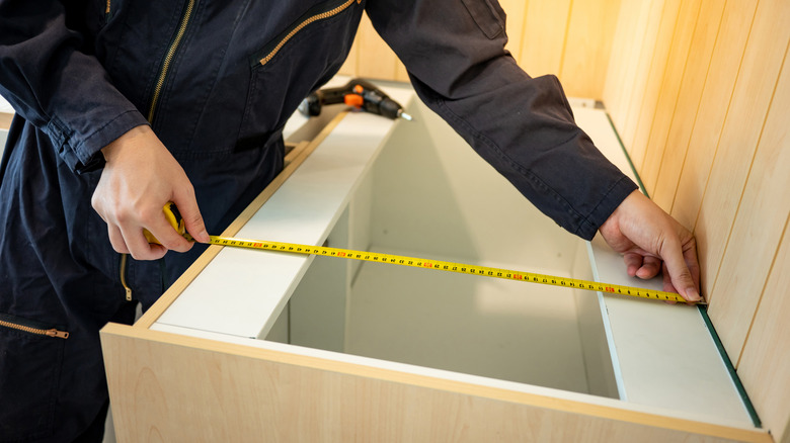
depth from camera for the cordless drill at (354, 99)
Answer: Close to 1.532 m.
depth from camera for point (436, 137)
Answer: Close to 1.695 m.
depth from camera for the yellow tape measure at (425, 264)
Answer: Close to 0.993 m.
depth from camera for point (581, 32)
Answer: Close to 1.636 m.
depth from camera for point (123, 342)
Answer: Close to 0.862 m.
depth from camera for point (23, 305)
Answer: Close to 1.073 m.
